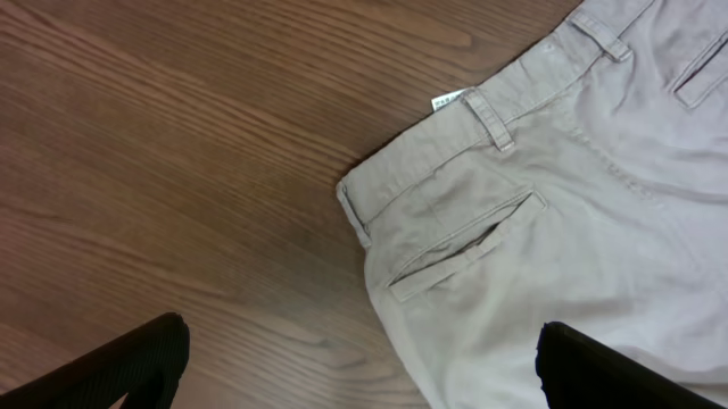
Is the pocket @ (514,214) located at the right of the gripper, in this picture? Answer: yep
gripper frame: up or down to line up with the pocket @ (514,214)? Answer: You'd move down.
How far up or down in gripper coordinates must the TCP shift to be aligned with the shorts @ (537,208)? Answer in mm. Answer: It's 63 millimetres down in the gripper's frame.
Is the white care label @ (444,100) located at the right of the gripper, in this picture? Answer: yep
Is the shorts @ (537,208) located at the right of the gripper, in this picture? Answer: yep
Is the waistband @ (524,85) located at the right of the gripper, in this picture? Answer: yep
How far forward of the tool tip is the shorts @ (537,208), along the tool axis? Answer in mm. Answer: 200 millimetres along the approach axis.
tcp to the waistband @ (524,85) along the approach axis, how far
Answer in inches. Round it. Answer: 9 inches forward.
